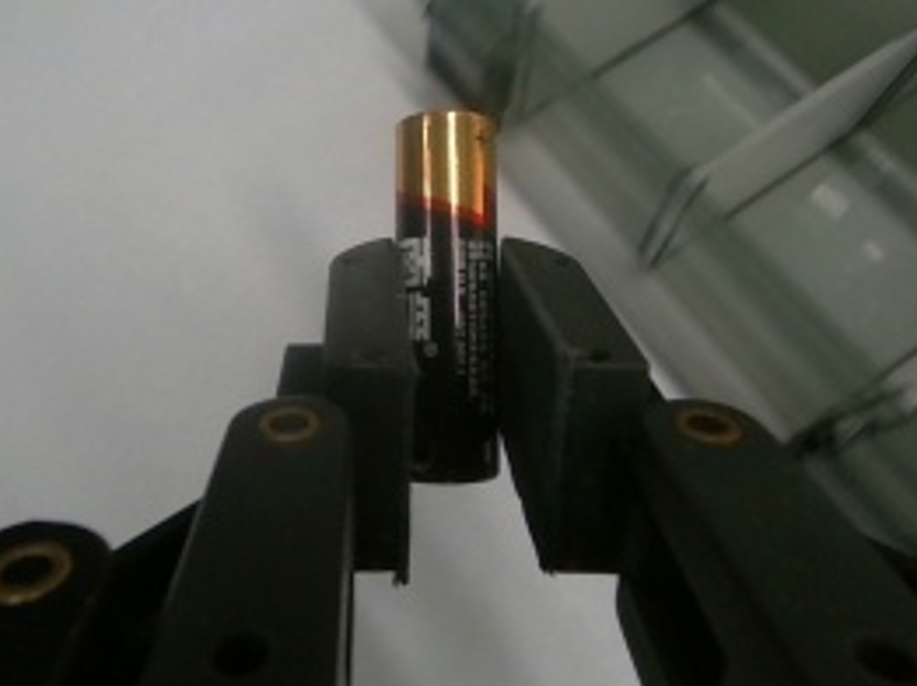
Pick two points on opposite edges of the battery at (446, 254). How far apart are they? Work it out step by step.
True span ≈ 4.4 cm
Opposite edges: (446, 113), (446, 481)
Apparent span = 481 − 113 = 368 px
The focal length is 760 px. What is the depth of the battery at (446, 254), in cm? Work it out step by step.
Distance from the camera = focal length × true span ÷ apparent span = 760 × 4.4 ÷ 368 = 9.1 cm
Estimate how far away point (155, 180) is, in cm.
19.6
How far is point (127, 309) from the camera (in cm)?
18.3
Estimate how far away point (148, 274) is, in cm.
18.6
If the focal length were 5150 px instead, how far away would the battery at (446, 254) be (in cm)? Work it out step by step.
Distance from the camera = focal length × true span ÷ apparent span = 5150 × 4.4 ÷ 368 = 61.6 cm
